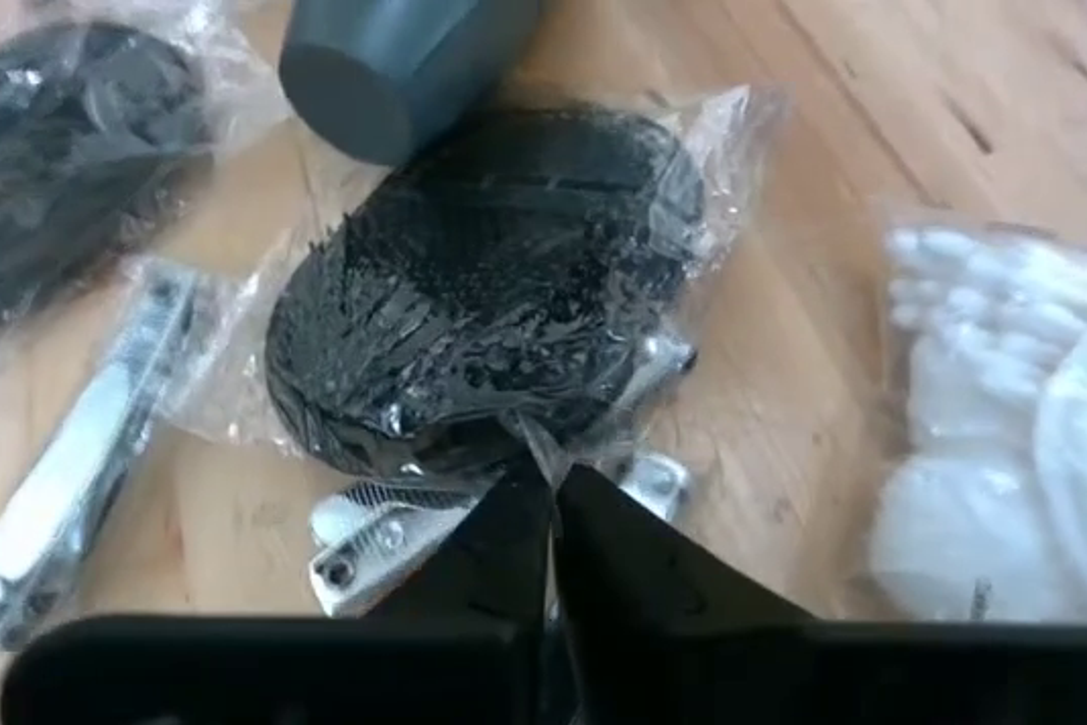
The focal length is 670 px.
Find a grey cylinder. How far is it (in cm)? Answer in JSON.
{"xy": [395, 64], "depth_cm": 12.0}
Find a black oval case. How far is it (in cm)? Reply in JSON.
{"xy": [487, 288], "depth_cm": 12.1}
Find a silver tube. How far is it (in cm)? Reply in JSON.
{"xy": [387, 534], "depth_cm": 12.2}
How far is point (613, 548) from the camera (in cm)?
7.4
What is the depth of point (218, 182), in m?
0.162
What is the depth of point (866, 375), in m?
0.123
